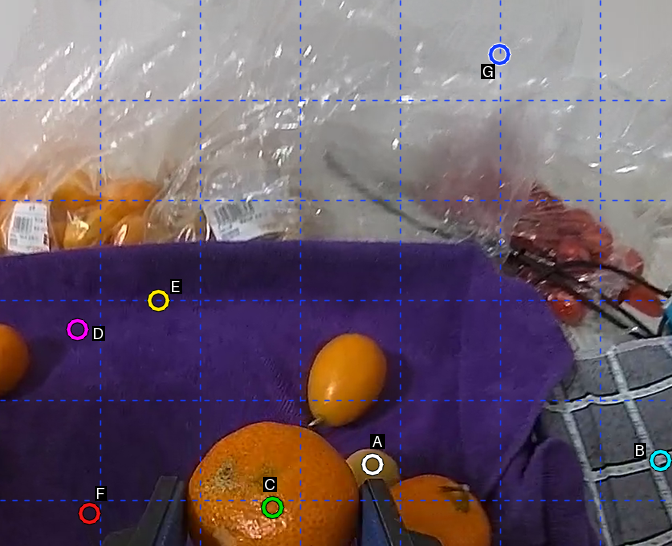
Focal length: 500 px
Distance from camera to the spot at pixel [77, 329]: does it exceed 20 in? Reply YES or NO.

NO.

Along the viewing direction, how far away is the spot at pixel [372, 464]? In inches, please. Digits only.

6.8

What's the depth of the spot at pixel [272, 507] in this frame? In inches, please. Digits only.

3.7

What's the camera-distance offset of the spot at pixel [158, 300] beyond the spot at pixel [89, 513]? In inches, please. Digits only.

3.9

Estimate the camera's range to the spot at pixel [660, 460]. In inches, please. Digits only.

7.5

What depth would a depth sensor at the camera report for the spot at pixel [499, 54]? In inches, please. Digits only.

7.9

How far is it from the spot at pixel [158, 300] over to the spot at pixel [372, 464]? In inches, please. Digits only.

6.2

